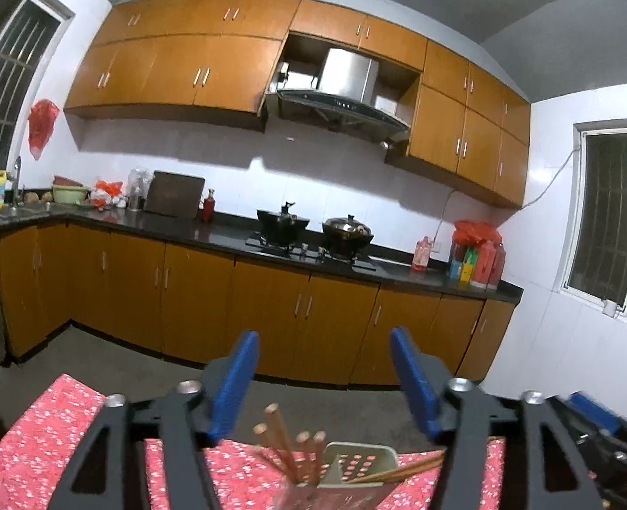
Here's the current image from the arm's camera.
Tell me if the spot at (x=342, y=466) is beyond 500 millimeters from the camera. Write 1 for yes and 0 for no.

0

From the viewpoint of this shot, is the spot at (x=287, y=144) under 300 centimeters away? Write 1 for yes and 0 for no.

1

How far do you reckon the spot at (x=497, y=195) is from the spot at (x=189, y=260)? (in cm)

Approximately 208.2 centimeters.

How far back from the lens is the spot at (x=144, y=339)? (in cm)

Roughly 129.5 centimeters.

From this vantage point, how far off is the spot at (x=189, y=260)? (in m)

Depth: 1.245 meters.

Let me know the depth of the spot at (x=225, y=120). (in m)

Looks like 1.529 meters.

